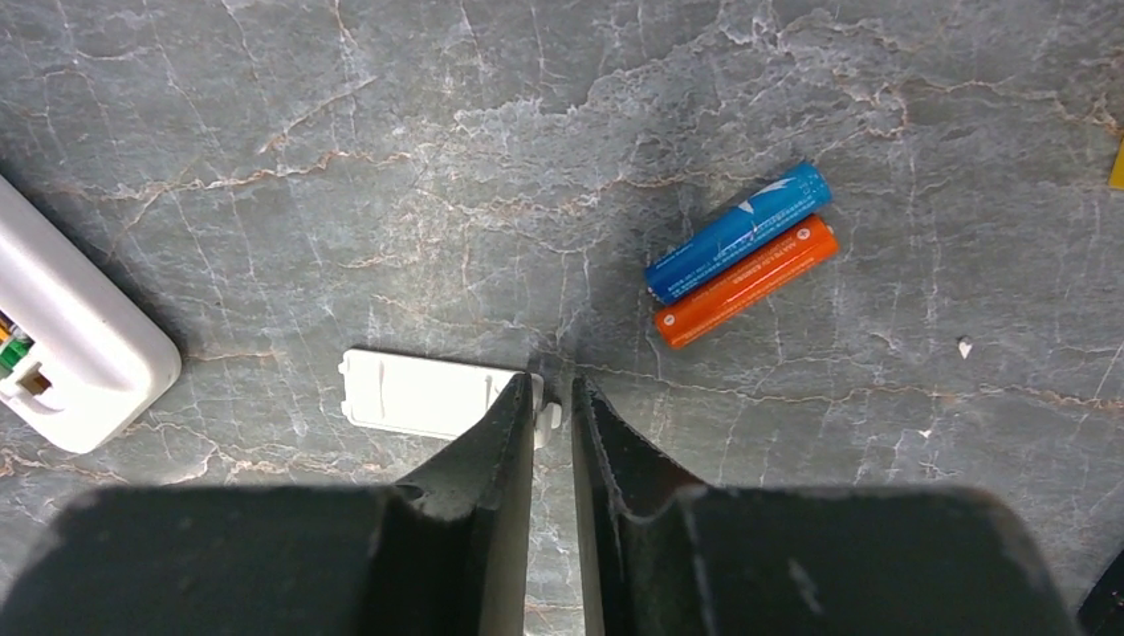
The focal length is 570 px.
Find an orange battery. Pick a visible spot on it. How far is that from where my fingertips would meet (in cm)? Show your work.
Where the fingertips would meet: pixel (553, 384), depth ≈ 15.0 cm
Orange battery: pixel (806, 245), depth ≈ 12.2 cm
Forward = object depth − fingertip depth = 12.2 − 15.0 = -2.8 cm
Right of the fingertips ≈ 5.5 cm
Down from the fingertips ≈ -3.3 cm
Total distance = √(forward² + right² + down²) = √((-2.8)² + 5.5² + (-3.3)²) = 7.0 cm
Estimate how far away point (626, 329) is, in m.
0.14
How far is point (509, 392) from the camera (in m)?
0.13
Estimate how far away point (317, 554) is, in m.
0.03
